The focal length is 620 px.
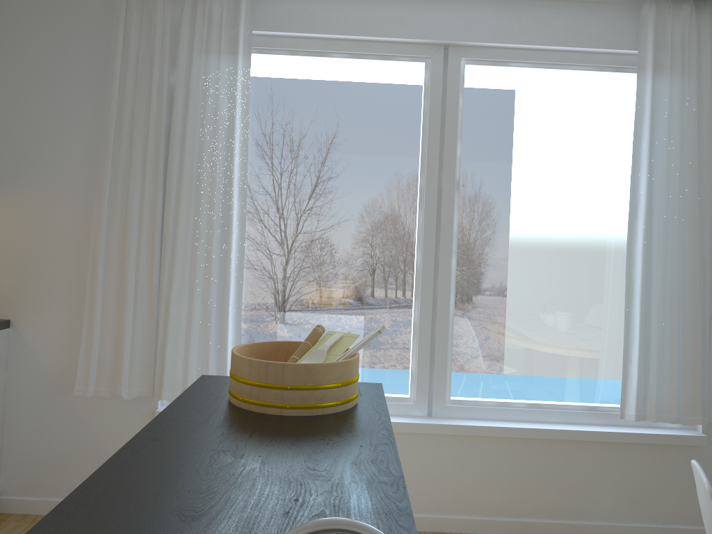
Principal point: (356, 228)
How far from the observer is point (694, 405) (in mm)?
2958

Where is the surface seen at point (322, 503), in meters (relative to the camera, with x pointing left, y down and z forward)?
(0.06, 0.49, 1.09)

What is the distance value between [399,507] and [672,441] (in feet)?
8.26

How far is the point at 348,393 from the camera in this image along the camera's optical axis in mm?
1715

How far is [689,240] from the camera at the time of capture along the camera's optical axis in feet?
9.92

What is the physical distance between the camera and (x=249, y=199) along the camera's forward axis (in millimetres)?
3190

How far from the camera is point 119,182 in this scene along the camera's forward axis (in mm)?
3027

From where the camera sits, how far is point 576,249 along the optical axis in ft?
10.5

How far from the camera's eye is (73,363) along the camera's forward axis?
3.07 m

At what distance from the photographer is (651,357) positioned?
3.03 meters

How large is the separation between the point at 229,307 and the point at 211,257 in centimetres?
26

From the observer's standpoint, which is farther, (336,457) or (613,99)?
(613,99)

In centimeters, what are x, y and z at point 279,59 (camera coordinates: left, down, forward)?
(40, -88, 321)

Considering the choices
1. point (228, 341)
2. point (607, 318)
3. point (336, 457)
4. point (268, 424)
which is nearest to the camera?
point (336, 457)

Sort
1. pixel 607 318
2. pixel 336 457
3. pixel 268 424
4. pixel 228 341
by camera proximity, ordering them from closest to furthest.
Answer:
pixel 336 457, pixel 268 424, pixel 228 341, pixel 607 318

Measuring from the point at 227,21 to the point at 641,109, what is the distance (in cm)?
213

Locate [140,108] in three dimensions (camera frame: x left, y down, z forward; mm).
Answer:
(1062, -589, 3036)

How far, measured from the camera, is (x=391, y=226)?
10.5ft

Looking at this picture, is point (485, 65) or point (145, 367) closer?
point (145, 367)

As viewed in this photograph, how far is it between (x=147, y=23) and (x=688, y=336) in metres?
3.07

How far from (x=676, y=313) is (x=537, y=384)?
76 cm

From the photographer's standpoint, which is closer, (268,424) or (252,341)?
(268,424)

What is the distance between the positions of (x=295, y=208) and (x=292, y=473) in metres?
2.06
